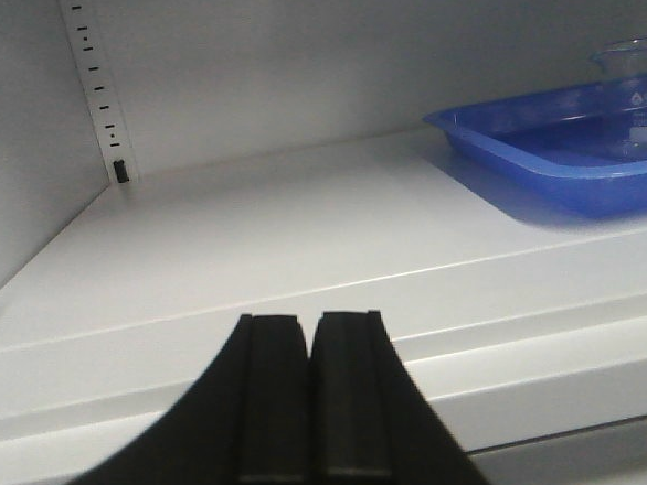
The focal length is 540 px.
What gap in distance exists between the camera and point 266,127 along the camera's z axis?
0.59m

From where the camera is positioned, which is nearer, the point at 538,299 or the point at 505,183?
the point at 538,299

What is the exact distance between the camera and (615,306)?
0.727 feet

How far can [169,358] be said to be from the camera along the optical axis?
23.3 cm

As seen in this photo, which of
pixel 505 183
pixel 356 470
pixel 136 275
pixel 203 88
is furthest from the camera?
pixel 203 88

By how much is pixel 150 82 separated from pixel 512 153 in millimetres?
390

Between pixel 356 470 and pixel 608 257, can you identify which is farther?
pixel 608 257

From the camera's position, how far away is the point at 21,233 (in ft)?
1.21

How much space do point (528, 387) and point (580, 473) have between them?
48 millimetres

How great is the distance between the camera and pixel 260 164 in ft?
1.82

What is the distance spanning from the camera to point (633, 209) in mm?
283

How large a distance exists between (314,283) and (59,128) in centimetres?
31.7

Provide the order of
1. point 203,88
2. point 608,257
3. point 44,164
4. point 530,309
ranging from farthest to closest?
point 203,88, point 44,164, point 608,257, point 530,309

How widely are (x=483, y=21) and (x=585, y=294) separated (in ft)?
1.44

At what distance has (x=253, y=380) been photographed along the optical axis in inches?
3.48

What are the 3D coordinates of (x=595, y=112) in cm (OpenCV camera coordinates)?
(24.8, -11.9, 50.4)

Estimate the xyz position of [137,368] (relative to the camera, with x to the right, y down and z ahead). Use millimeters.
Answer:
(-77, 52, 230)

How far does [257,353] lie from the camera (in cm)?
9.6

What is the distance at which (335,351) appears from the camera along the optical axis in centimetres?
9.6

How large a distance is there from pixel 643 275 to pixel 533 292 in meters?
0.05

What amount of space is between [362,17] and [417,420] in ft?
1.78

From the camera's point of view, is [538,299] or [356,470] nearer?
[356,470]

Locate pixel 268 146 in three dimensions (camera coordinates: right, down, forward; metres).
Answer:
(-0.060, -0.106, 0.593)
